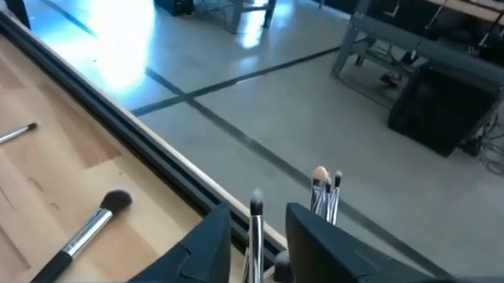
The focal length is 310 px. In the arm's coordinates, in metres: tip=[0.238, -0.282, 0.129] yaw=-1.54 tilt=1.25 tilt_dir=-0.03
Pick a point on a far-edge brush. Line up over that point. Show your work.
Far-edge brush: at (256, 227)
Going straight down, the gripper lands at: (243, 276)
Offset right in the image ≈ 0.004 m
Offset up in the image ≈ 0.017 m
Image right, in the arm's axes = (cos(yaw), sin(yaw)) = (cos(-1.54), sin(-1.54)) = (0.031, -1.000)
Image up, in the arm's axes = (-sin(yaw), cos(yaw)) = (1.000, 0.031)
Move = offset right * image right + offset up * image up = 0.004 * (0.031, -1.000) + 0.017 * (1.000, 0.031) = (0.017, -0.003) m
Goal = tip + move = (0.238, -0.282) + (0.017, -0.003) = (0.255, -0.285) m
Length of the move = sqrt(0.017^2 + (-0.003)^2) = 0.017 m
Lined up to begin with (within 0.02 m)? 0.017 < 0.02, so yes
